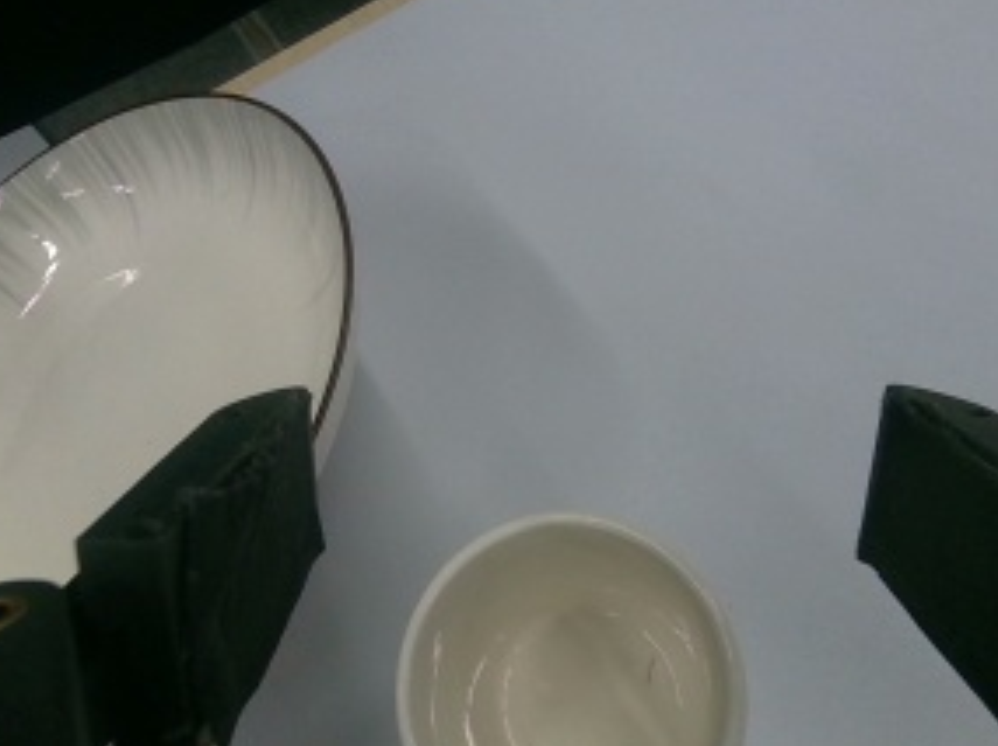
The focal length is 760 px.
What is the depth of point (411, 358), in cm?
24.9
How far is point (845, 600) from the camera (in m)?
0.196
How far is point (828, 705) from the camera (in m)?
0.186
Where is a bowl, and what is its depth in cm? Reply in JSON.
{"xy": [569, 667], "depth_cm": 19.5}
